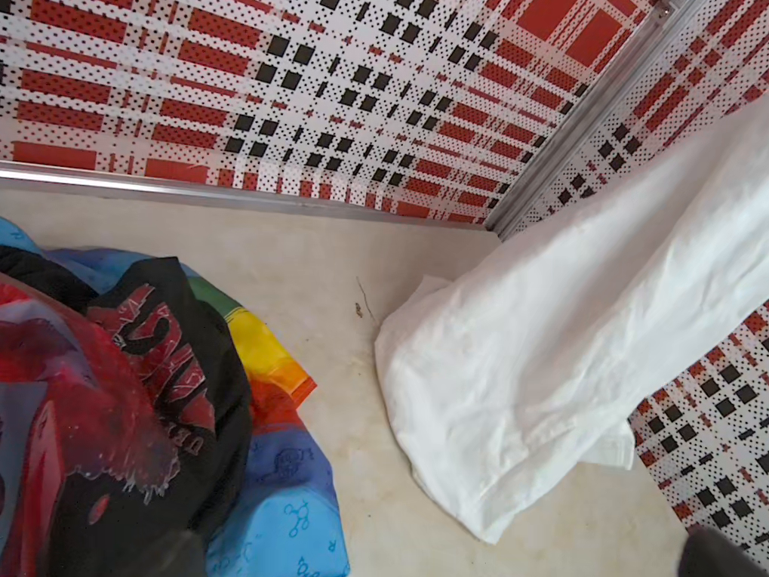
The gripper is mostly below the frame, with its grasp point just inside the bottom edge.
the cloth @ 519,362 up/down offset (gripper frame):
down: 197 mm
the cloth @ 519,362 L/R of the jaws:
right
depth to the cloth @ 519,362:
477 mm
